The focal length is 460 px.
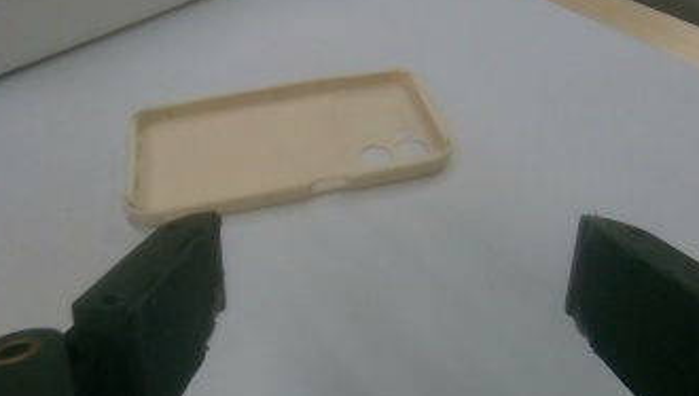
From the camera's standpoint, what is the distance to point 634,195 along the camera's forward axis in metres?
0.234

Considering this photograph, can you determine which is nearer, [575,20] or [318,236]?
[318,236]

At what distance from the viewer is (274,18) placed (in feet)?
1.119

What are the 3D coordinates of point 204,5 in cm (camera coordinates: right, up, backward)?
(-11.0, 14.6, -35.1)

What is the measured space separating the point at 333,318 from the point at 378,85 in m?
0.155

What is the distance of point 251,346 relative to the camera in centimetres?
18.7

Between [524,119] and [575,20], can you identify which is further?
[575,20]

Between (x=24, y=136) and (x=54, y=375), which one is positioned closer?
(x=54, y=375)

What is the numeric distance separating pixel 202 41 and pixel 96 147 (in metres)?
0.110

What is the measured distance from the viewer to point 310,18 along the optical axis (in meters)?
0.341

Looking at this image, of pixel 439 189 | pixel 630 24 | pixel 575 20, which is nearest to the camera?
pixel 439 189

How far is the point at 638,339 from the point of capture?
0.077 meters

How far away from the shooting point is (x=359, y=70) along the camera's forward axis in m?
0.301

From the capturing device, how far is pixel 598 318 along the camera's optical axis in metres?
0.088

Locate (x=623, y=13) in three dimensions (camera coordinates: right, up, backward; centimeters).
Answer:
(23.0, 15.4, -38.3)

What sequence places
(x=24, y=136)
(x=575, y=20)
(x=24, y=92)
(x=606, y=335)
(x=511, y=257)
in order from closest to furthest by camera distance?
(x=606, y=335), (x=511, y=257), (x=24, y=136), (x=24, y=92), (x=575, y=20)

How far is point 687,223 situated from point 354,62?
0.209 m

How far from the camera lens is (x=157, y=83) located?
29.3 cm

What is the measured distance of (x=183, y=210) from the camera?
22.5 cm

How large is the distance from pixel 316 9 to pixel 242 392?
10.93 inches

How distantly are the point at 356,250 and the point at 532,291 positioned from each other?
0.263 ft

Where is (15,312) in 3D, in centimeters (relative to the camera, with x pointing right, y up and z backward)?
(-14.3, -4.9, -19.7)

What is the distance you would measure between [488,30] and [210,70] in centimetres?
19.6
